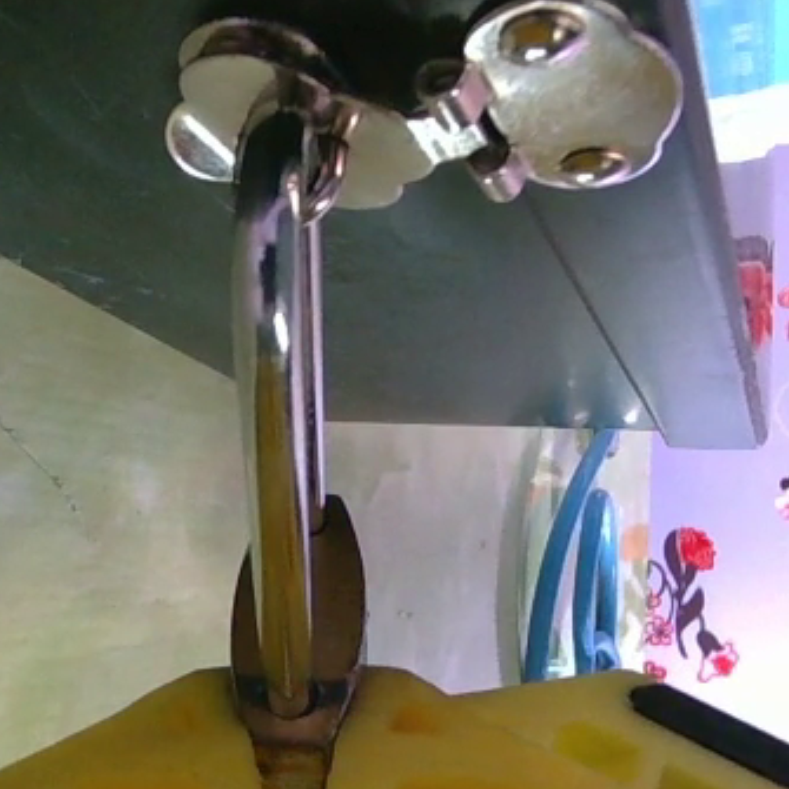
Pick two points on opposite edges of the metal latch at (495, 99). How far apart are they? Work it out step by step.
Actual span ≈ 3.8 cm
Opposite edges: (167, 126), (681, 84)
Apparent span = √((681 − 167)² + (126 − 84)²) = 516 px
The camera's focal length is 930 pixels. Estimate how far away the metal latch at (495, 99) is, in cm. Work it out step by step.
Distance = focal length × actual span ÷ apparent span = 930 × 3.8 ÷ 516 = 6.8 cm
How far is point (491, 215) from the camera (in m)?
0.090
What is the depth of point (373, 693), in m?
0.085
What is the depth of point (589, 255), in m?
0.096
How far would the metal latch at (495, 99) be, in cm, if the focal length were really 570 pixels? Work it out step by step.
Distance = focal length × actual span ÷ apparent span = 570 × 3.8 ÷ 516 = 4.2 cm
